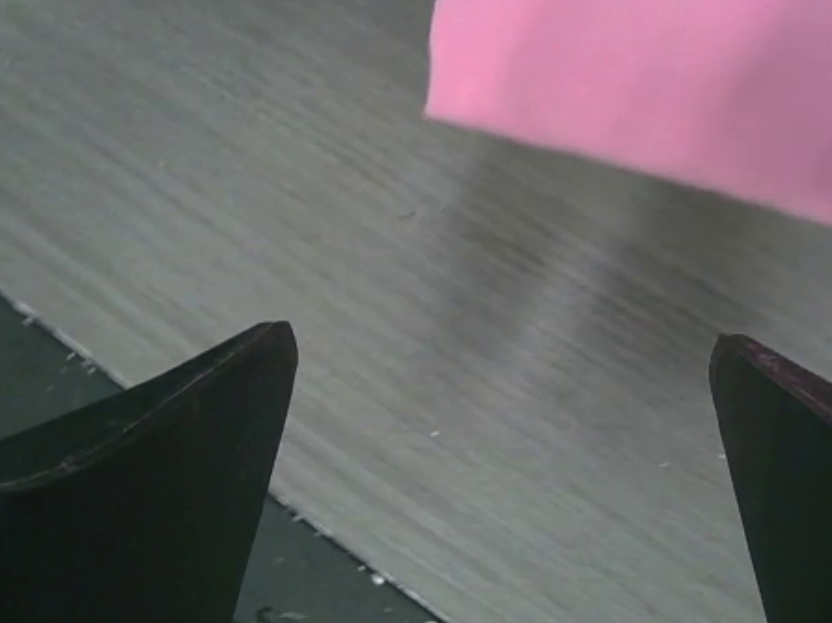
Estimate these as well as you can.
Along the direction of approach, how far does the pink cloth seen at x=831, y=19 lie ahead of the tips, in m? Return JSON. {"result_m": 0.071}
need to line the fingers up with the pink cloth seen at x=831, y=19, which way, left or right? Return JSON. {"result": "right"}
